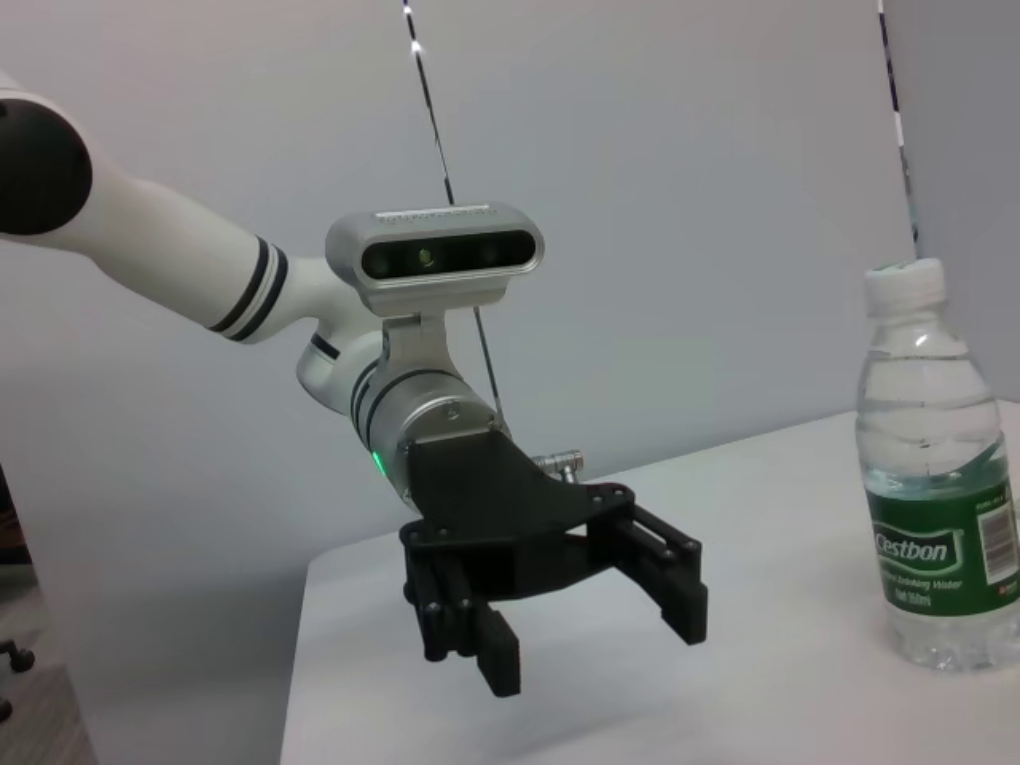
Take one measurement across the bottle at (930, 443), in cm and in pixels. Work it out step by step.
Real size ~ 17.6 cm
Edge pixels: (898, 266), (971, 669)
Size in pixels = sqrt((971 - 898)**2 + (669 - 266)**2) = 410 px
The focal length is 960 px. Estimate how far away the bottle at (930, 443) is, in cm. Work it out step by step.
Distance from the camera = focal length * real size / size in pixels = 960 * 17.6 / 410 = 41.2 cm
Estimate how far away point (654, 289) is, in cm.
87.1
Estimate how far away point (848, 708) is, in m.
0.415
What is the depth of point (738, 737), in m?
0.412
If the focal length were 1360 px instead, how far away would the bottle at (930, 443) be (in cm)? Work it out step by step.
Distance from the camera = focal length * real size / size in pixels = 1360 * 17.6 / 410 = 58.4 cm
